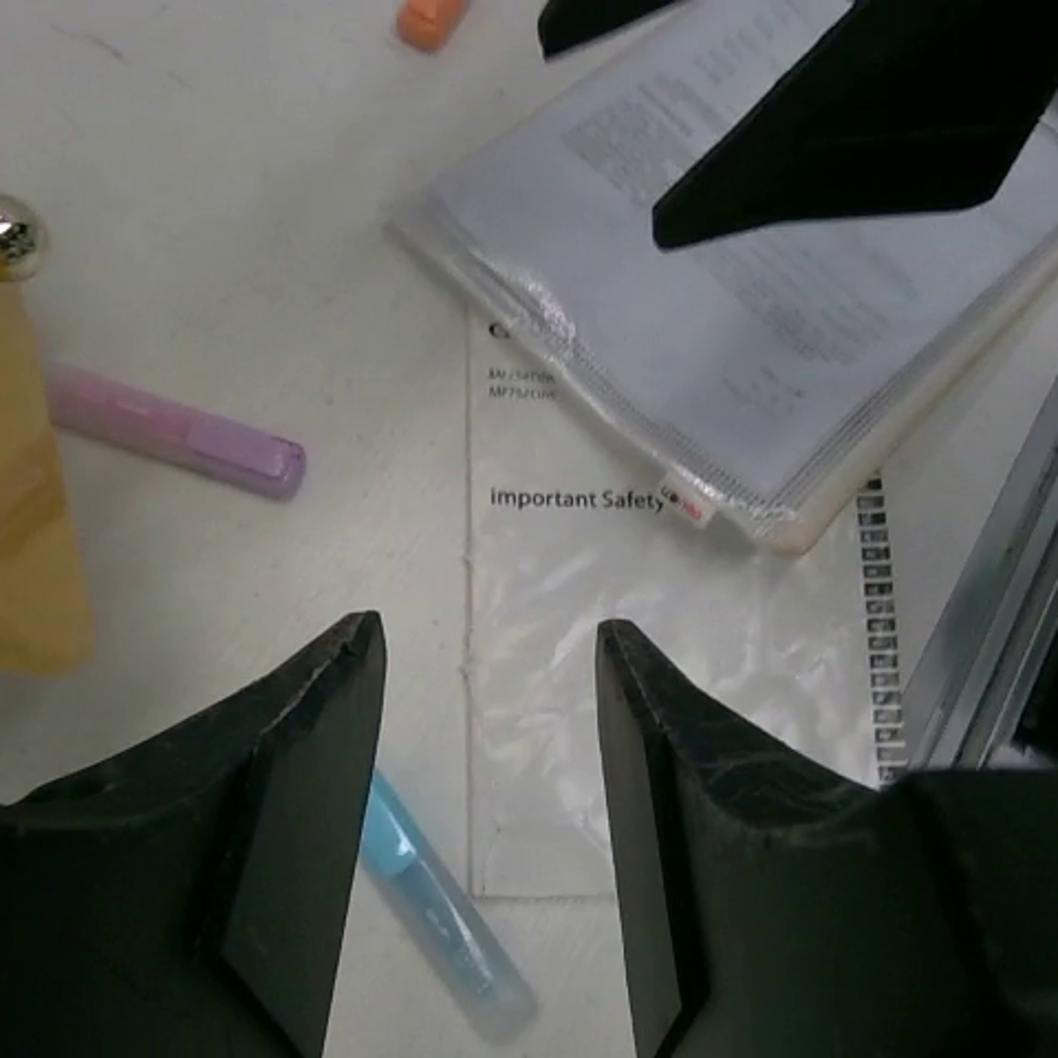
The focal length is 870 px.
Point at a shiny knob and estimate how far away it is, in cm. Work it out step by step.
Pixel: (3, 232)
Edge pixels: (3, 195), (3, 281)
Size in pixels = 281 - 195 = 86 px
Physical size ≈ 2.2 cm
Distance from the camera = focal length × physical size / size in pixels = 870 × 2.2 / 86 = 22.3 cm
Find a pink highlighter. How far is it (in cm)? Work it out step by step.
Pixel: (214, 446)
Edge pixels: (162, 459), (180, 407)
Size in pixels = √((180 - 162)² + (459 - 407)²) = 55 px
Physical size ≈ 2.2 cm
Distance from the camera = focal length × physical size / size in pixels = 870 × 2.2 / 55 = 34.8 cm
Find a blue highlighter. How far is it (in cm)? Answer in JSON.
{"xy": [406, 869], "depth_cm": 32.1}
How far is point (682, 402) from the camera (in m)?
0.368
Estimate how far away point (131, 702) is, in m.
0.331
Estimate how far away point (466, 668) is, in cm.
35.6
